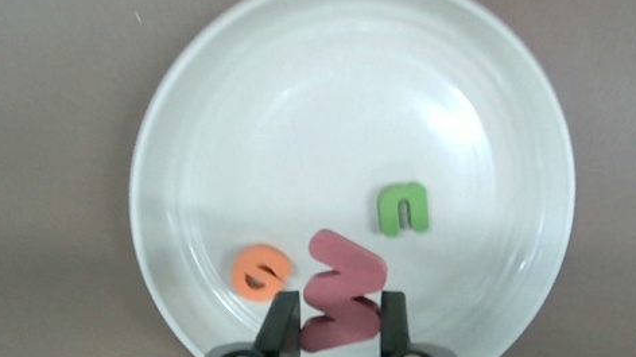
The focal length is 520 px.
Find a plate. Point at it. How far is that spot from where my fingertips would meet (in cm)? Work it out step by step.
Where the fingertips would meet: at (342, 325), depth ≈ 16.4 cm
Plate: at (344, 85), depth ≈ 24.3 cm
Forward = object depth - fingertip depth = 24.3 - 16.4 = 7.9 cm
Right of the fingertips ≈ -0.4 cm
Down from the fingertips ≈ -8.3 cm
Total distance = √(forward² + right² + down²) = √(7.9² + (-0.4)² + (-8.3)²) = 11.5 cm
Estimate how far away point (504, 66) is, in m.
0.244
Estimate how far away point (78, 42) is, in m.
0.228
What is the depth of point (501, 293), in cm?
25.6
